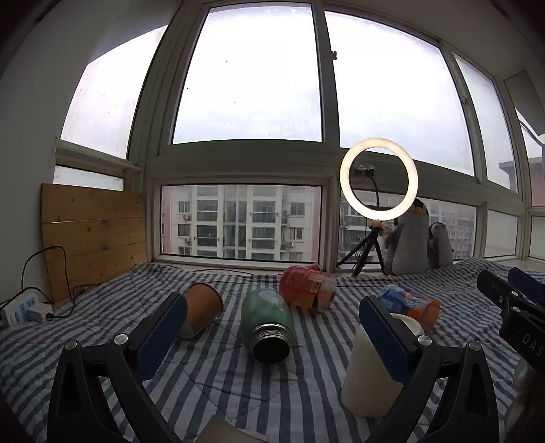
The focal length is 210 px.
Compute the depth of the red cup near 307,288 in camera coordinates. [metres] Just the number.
0.397

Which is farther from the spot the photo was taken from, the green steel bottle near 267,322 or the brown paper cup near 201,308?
brown paper cup

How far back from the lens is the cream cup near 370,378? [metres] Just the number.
0.133

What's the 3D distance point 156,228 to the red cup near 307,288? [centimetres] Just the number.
67.8

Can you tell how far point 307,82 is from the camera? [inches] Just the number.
27.5

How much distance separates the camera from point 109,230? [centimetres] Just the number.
51.2

